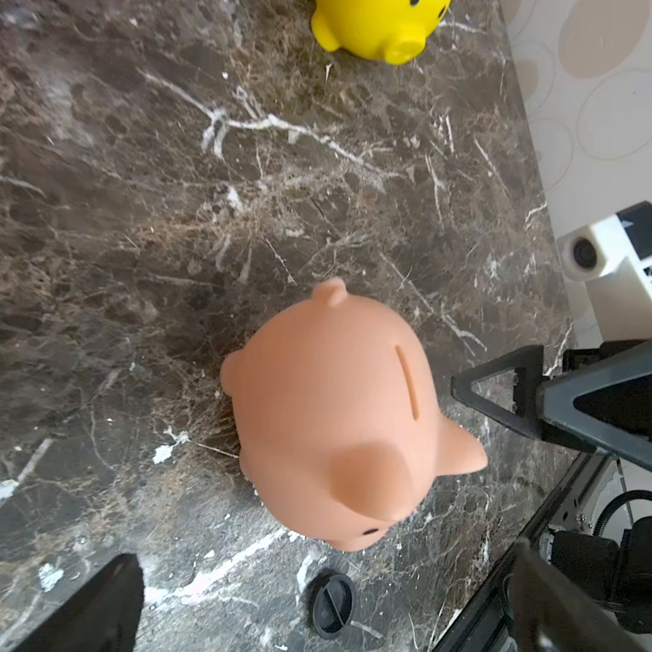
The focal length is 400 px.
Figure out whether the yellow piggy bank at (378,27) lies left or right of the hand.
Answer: Right.
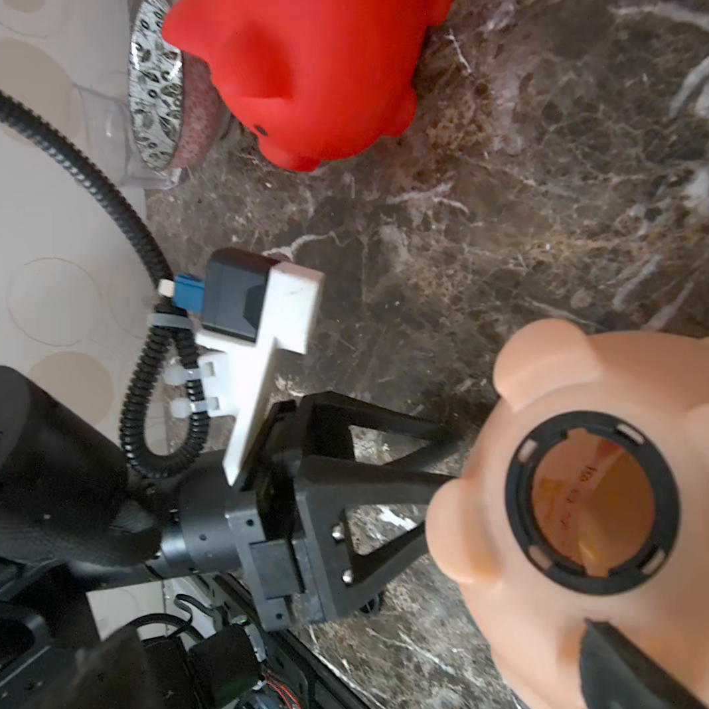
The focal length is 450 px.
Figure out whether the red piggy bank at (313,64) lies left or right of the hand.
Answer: Left.
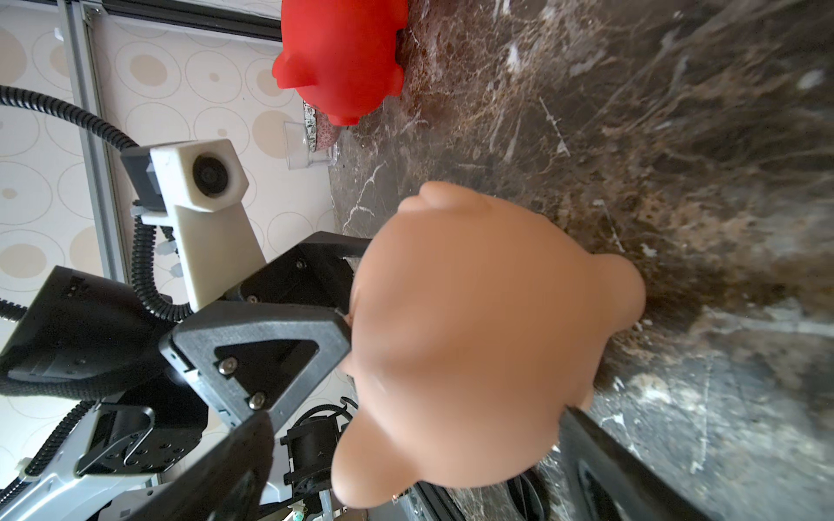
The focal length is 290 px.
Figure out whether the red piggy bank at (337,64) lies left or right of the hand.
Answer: Left.
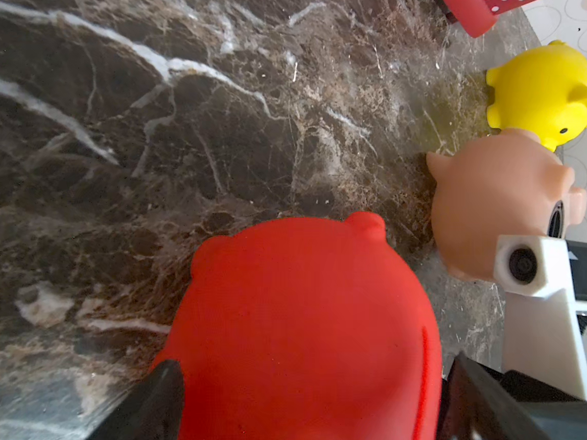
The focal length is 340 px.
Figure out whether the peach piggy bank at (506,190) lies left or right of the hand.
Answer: Right.
